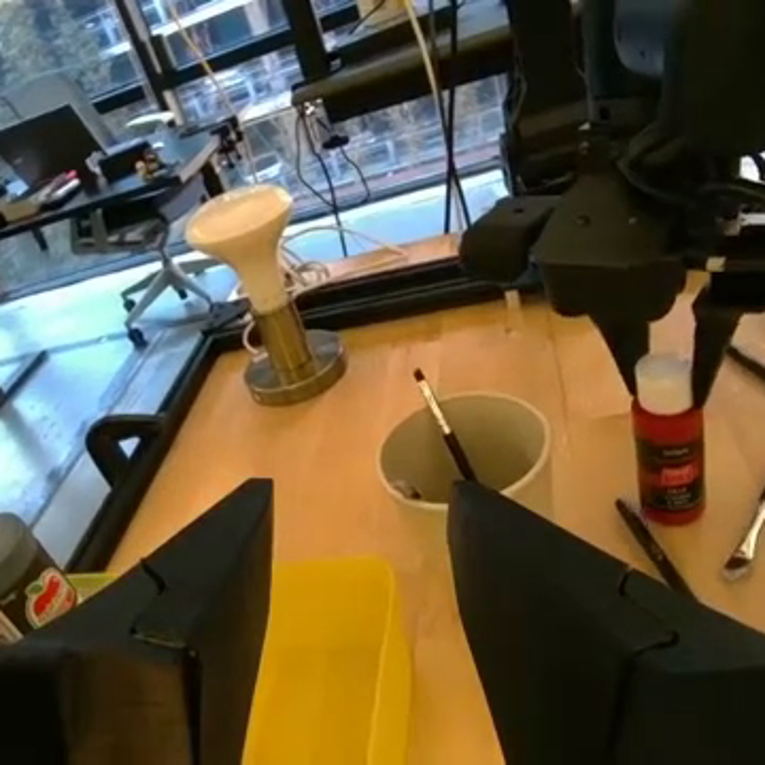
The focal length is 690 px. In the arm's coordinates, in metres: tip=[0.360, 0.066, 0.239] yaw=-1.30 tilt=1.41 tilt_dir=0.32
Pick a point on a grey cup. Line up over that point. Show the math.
Grey cup: pixel (506, 440)
Going straight down, the gripper lands: below the picture
Offset right in the picture ≈ 0.053 m
Offset up in the picture ≈ 0.207 m
Picture right, in the arm's axes = (cos(yaw), sin(yaw)) = (cos(-1.30), sin(-1.30)) = (0.267, -0.964)
Picture up, in the arm's axes = (-sin(yaw), cos(yaw)) = (0.964, 0.267)
Move = offset right × picture right + offset up × picture up = 0.053 × (0.267, -0.964) + 0.207 × (0.964, 0.267) = (0.214, 0.004) m
Target = tip + move = (0.360, 0.066) + (0.214, 0.004) = (0.574, 0.070) m
Distance to move = √(0.214² + 0.004²) = 0.214 m
Lined up before the move (within 0.02 m)? 0.214 ≥ 0.02, so no
